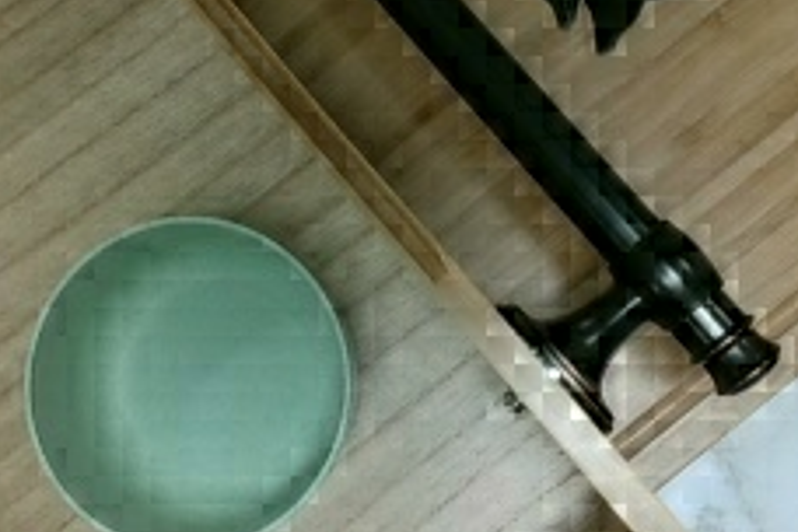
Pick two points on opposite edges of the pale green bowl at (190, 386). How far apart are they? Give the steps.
True size ≈ 11.2 cm
Edges: (45, 458), (333, 314)
Size in the image = √((333 − 45)² + (458 − 314)²) = 322 px
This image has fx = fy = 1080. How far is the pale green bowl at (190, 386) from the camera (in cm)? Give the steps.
Depth = focal length × true size ÷ size in the image = 1080 × 11.2 ÷ 322 = 37.6 cm
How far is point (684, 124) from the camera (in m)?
0.418
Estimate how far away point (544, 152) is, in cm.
35.2
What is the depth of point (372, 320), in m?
0.408
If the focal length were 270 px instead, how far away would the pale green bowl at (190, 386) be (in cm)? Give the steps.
Depth = focal length × true size ÷ size in the image = 270 × 11.2 ÷ 322 = 9.4 cm
